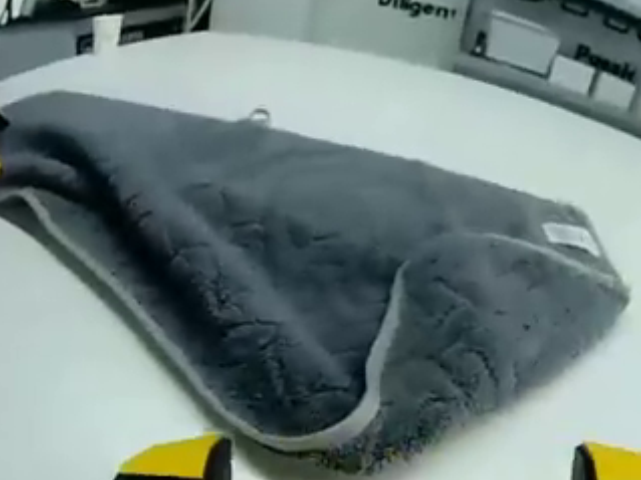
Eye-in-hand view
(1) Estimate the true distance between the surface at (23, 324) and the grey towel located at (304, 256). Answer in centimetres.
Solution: 16.4 centimetres
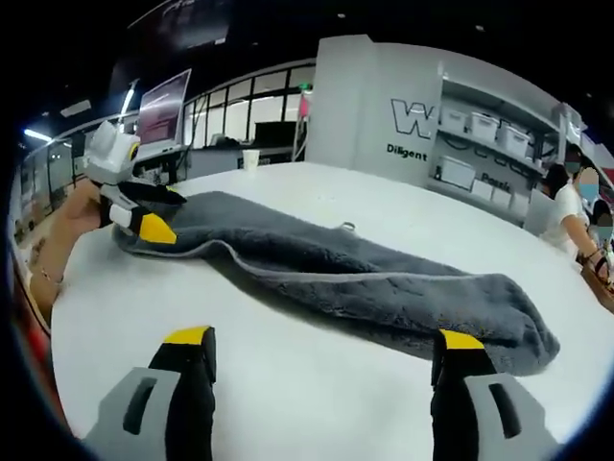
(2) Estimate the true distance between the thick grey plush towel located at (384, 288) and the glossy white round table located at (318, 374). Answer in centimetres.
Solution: 9.2 centimetres
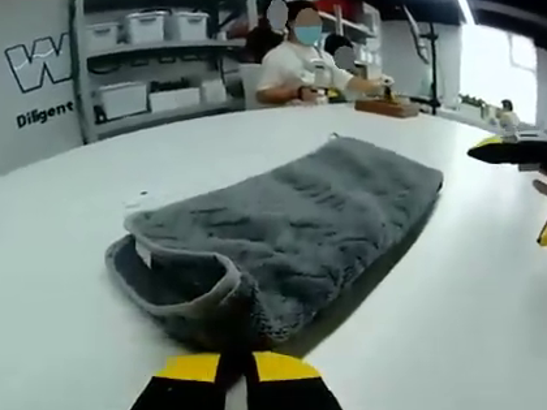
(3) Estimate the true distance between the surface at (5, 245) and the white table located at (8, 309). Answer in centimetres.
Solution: 13.3 centimetres
